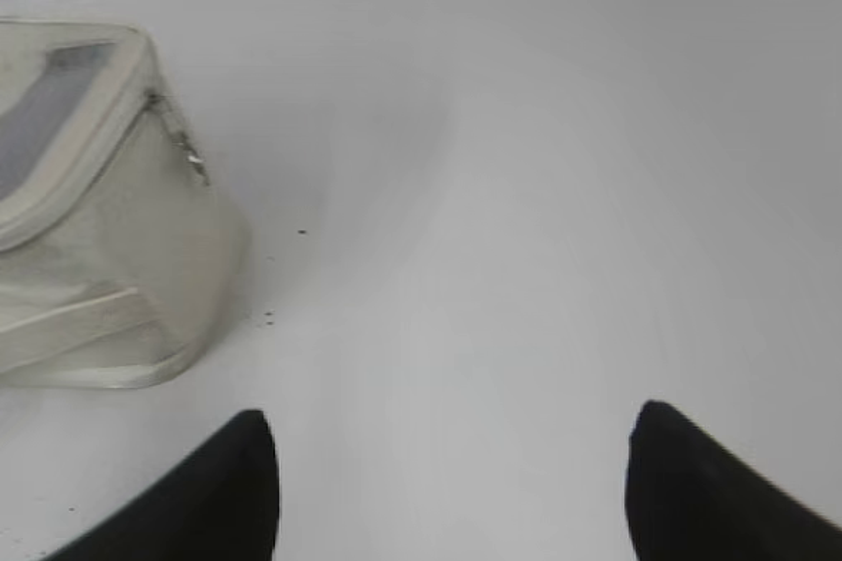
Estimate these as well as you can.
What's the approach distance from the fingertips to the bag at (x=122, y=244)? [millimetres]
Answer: 223 millimetres.
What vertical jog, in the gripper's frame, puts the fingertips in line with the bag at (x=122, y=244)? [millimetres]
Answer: Down 34 millimetres.
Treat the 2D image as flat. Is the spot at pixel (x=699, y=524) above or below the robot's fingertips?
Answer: Below.
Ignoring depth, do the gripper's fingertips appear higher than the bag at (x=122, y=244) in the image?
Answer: No.
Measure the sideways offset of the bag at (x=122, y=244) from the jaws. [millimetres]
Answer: Left 153 millimetres.
